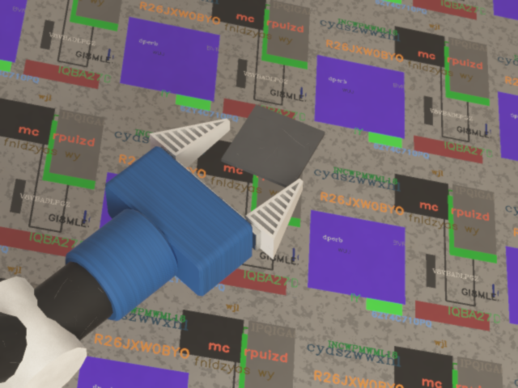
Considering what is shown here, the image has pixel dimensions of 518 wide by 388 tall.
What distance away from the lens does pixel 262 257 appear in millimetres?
1396

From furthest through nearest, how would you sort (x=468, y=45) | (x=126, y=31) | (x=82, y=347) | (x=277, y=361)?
(x=468, y=45), (x=126, y=31), (x=277, y=361), (x=82, y=347)

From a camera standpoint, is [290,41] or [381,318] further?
[290,41]

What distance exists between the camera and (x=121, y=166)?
4.647ft

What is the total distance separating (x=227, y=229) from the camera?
1.185 metres

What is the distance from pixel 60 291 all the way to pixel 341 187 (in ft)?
1.311

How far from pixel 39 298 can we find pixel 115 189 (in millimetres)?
115

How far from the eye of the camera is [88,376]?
1284 millimetres

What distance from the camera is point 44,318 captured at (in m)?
1.132

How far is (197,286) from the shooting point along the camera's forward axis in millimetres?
1192

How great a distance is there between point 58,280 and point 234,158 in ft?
0.622

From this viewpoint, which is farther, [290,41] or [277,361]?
[290,41]

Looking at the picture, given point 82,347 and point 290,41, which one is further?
point 290,41

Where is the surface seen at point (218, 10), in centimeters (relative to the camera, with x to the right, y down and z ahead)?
(-4.2, -18.9, 155.8)

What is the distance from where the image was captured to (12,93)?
1.435 metres

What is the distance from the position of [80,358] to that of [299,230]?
1.096 ft

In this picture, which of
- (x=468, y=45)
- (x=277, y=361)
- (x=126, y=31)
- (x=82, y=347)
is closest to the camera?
(x=82, y=347)

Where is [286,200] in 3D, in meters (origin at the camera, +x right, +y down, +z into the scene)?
(0.023, 0.006, 1.227)

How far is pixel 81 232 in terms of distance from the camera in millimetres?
1364

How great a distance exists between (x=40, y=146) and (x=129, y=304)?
0.290 m

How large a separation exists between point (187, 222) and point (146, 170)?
0.061 metres

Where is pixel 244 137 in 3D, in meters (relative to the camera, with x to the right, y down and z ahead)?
(-0.012, -0.047, 1.265)

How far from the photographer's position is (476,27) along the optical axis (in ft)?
5.359
